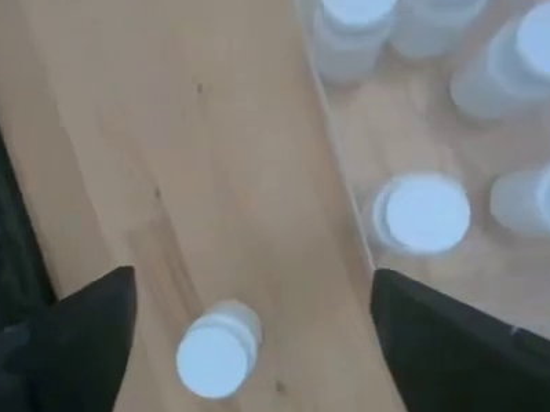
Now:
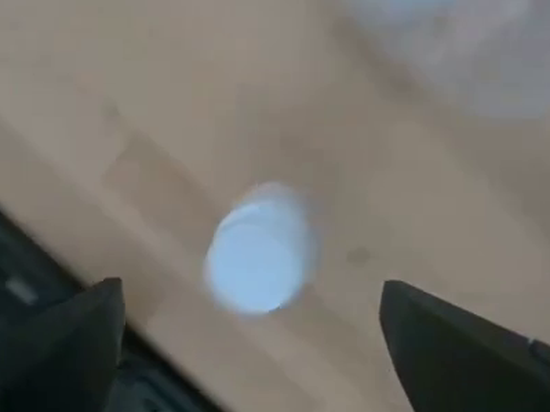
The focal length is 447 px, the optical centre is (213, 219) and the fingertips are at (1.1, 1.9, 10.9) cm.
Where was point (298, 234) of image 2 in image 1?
[254, 355]
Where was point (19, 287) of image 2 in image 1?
[10, 282]
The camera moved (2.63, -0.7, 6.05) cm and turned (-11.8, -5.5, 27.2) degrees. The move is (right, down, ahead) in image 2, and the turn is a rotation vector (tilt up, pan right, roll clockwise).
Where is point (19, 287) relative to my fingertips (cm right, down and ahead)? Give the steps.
Match in image 1: (10, 282)
Lens distortion: small
Without the rotation = (10, 282) rotated by (11.8, 5.5, -27.2) degrees = (90, 263)
Parallax in x = 90 − 19 = 71 px
Pixels from centre = 90 − 213 = -123 px
Depth = (focal length × move right − pixels from centre × move ahead) / parallax = (447 × 2.63 − (-123) × 6.05) / 71 = (1175.61 − (-744.15)) / 71 = 1919.76 / 71 = 27.0 cm
Right of the camera = (x − centre x) × depth / focal length = (19 − 213) × 27.0 / 447 = -11.7 cm
Down from the camera = (y − centre y) × depth / focal length = (287 − 219) × 27.0 / 447 = 4.1 cm
Offset = (right, down, depth) − fingertips = (-11.7, 4.1, 27.0) − (1.1, 1.9, 10.9) = (-12.8, 2.2, 16.1) cm
Between the fingers? no
